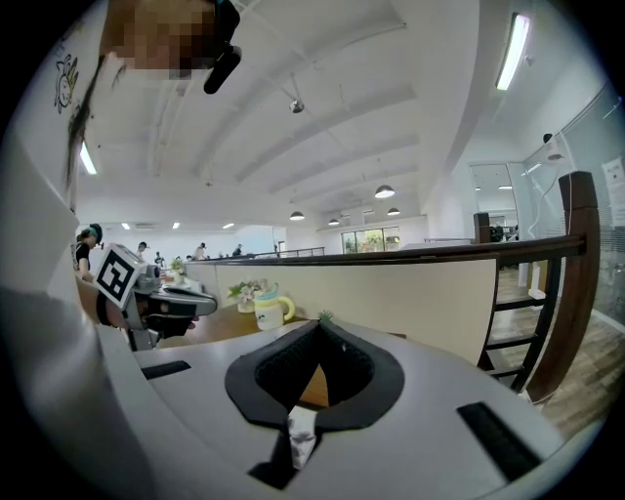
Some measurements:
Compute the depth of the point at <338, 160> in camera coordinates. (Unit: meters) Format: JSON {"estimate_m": 3.78}
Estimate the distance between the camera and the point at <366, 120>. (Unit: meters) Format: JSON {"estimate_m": 2.44}
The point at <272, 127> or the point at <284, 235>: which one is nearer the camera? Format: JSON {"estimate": "point at <272, 127>"}
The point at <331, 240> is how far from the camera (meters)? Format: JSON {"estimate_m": 5.70}
